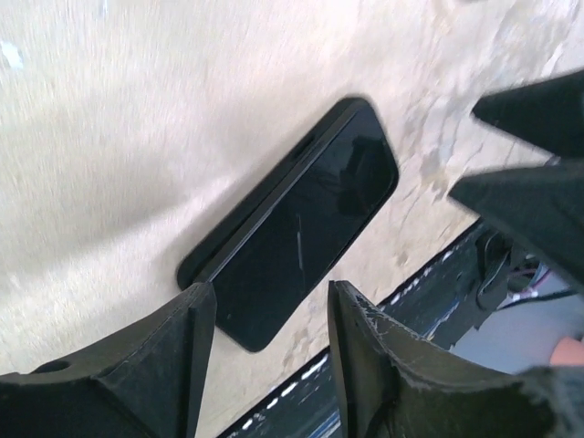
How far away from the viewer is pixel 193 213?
7.60 inches

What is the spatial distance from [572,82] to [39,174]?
0.228 m

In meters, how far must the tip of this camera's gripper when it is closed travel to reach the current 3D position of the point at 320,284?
0.120

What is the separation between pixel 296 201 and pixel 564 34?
338 mm

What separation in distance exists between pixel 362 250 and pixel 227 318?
4.34 inches

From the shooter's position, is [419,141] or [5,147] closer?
[5,147]

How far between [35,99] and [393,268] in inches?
10.04

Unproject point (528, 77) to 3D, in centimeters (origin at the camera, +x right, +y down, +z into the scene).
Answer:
(21.4, -12.8, 35.2)

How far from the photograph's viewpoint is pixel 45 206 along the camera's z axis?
15.4 centimetres

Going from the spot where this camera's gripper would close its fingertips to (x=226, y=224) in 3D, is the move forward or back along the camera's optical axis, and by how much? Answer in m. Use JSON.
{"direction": "forward", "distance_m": 0.056}

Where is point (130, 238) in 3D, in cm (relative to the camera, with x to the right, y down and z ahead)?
(-7.4, 0.9, 17.8)

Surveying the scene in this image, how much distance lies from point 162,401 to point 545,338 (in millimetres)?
658

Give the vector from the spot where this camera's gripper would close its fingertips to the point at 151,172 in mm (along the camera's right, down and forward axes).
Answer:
(-55, -47, 27)

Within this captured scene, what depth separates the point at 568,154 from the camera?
0.194 m

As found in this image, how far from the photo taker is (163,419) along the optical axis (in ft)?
0.287

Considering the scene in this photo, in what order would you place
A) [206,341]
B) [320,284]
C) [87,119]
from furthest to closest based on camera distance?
1. [320,284]
2. [87,119]
3. [206,341]

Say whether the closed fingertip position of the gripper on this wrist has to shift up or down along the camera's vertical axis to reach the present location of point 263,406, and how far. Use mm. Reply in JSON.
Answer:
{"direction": "down", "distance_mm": 100}

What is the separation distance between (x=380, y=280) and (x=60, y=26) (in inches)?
9.90

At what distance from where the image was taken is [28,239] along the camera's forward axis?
154 millimetres

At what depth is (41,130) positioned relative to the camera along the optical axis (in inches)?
5.75

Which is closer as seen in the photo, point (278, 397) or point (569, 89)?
point (569, 89)

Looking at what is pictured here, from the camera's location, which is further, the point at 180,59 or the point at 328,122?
the point at 328,122

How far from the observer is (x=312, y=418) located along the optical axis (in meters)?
0.295

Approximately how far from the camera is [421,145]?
286 millimetres

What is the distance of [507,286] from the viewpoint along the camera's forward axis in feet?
1.426

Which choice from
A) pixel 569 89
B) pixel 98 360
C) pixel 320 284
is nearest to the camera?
pixel 98 360

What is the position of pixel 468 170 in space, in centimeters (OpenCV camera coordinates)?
(15.1, -4.2, 33.5)
